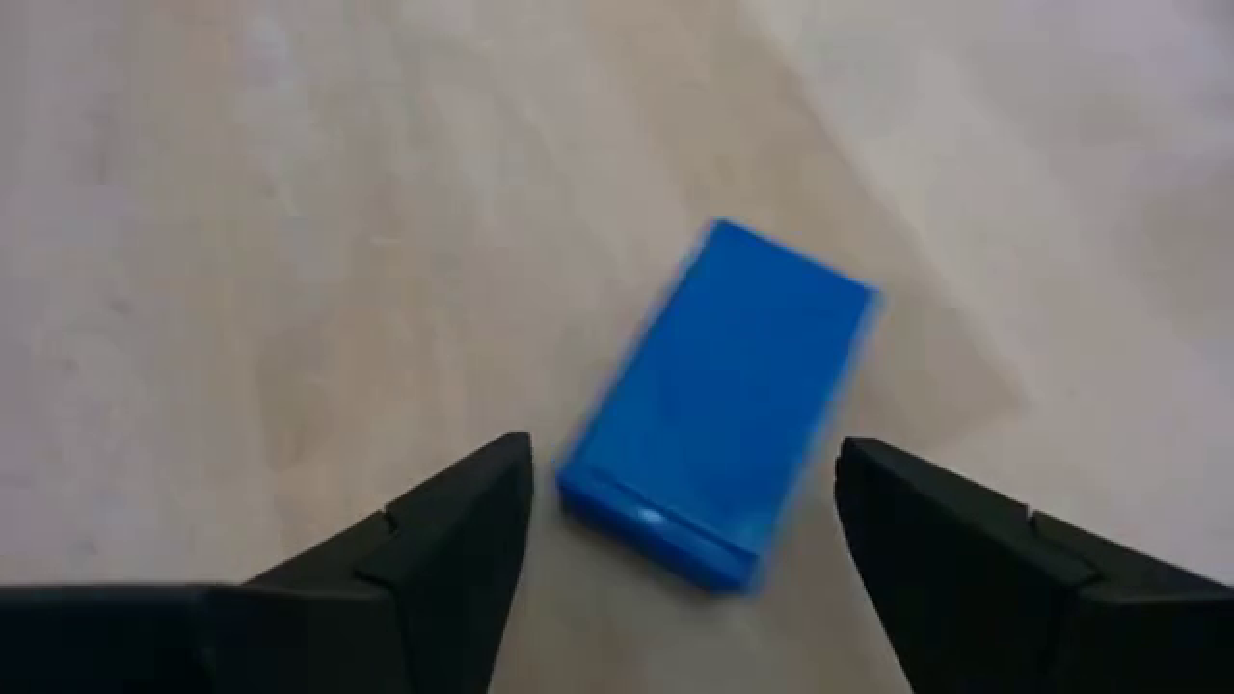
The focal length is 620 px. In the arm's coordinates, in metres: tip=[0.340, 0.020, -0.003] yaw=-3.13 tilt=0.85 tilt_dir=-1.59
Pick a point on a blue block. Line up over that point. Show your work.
Blue block: pixel (724, 394)
Going straight down, the gripper lands at: (680, 455)
Gap right in the picture ≈ 0.006 m
Gap up in the picture ≈ 0.007 m
Picture right, in the arm's axes = (cos(yaw), sin(yaw)) = (cos(-3.13), sin(-3.13)) = (-1.000, -0.012)
Picture up, in the arm's axes = (-sin(yaw), cos(yaw)) = (0.012, -1.000)
Move = gap right × picture right + gap up × picture up = 0.006 × (-1.000, -0.012) + 0.007 × (0.012, -1.000) = (-0.006, -0.007) m
Goal = tip + move = (0.340, 0.020) + (-0.006, -0.007) = (0.334, 0.013) m
Distance to move = √((-0.006)² + (-0.007)²) = 0.009 m
Already lined up (within 0.02 m)? 0.009 < 0.02, so yes
